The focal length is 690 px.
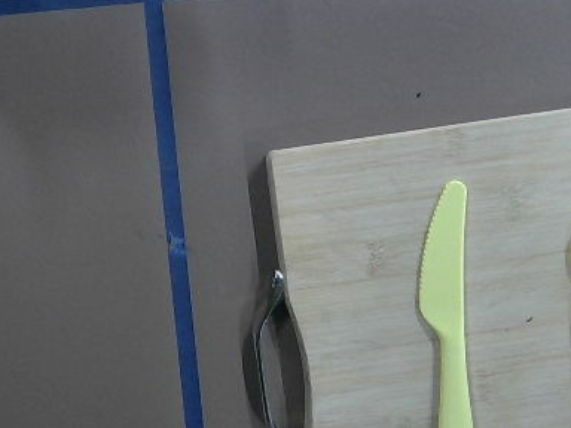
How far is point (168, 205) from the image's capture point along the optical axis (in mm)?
366

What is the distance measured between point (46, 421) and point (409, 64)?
0.898 ft

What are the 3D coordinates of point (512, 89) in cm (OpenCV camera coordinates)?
(12.1, -6.7, 38.7)

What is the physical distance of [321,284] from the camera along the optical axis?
1.201 ft

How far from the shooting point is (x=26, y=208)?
0.357 metres

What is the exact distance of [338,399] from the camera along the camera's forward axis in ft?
1.216

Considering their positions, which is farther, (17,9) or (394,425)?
(394,425)

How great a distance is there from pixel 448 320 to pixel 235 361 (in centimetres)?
11.4

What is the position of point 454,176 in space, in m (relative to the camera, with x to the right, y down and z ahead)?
(0.087, -0.020, 0.372)

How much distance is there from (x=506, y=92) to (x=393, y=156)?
0.074m

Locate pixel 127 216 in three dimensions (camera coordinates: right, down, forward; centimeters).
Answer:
(-8.5, 0.1, 36.4)

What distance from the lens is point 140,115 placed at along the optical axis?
363mm

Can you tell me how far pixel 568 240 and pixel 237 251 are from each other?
0.175 meters

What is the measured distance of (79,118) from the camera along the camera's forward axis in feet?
1.176

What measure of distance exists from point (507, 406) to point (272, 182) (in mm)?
173

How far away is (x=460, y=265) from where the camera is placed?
0.373m

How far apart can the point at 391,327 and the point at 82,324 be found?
0.164 m

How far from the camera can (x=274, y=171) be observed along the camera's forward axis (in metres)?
0.360

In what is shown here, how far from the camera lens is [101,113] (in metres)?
0.360
